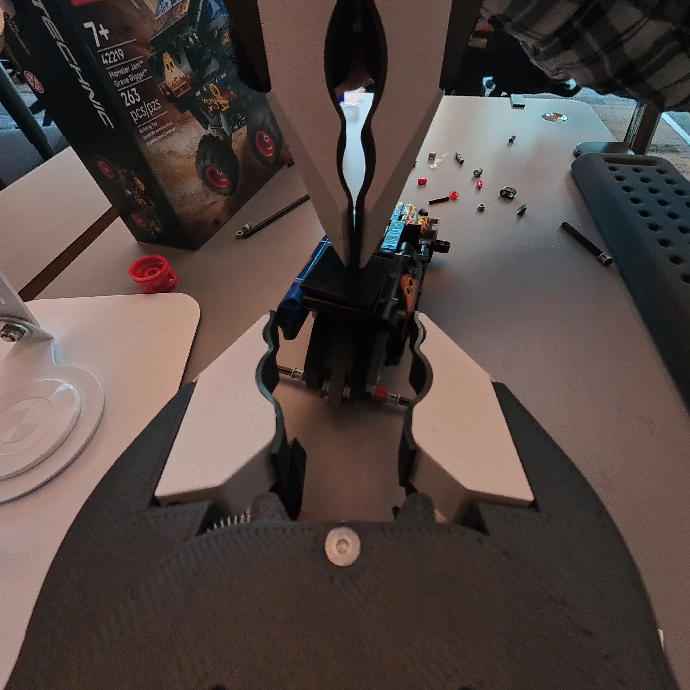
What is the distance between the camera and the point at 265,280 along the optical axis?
25.8 centimetres

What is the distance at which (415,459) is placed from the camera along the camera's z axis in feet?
0.229

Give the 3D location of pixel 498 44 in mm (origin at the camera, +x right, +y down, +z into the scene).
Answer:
(617, -1202, 1159)

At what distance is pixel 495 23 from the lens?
0.611ft

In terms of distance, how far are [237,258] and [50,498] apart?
212 millimetres

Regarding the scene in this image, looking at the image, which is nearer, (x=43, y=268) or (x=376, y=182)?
(x=376, y=182)

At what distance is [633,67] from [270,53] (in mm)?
247

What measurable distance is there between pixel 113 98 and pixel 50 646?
0.269 m

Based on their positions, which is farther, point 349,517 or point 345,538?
point 349,517

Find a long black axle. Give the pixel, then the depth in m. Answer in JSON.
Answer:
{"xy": [586, 243], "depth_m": 0.269}

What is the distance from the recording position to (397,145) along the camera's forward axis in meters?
0.101

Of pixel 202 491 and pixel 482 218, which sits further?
pixel 482 218

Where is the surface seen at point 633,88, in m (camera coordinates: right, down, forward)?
(0.199, -0.177, 0.200)

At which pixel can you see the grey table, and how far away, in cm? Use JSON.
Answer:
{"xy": [504, 336], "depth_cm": 22.0}

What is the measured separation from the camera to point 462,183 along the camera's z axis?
34.1 centimetres

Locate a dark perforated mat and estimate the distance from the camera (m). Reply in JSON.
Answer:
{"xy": [642, 231], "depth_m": 0.252}

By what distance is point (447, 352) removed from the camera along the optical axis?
0.104m

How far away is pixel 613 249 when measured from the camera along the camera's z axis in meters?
0.264

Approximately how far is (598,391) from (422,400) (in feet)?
0.601

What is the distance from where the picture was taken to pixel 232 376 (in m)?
0.092

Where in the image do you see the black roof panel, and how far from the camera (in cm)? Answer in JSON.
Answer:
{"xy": [347, 285], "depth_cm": 12.5}
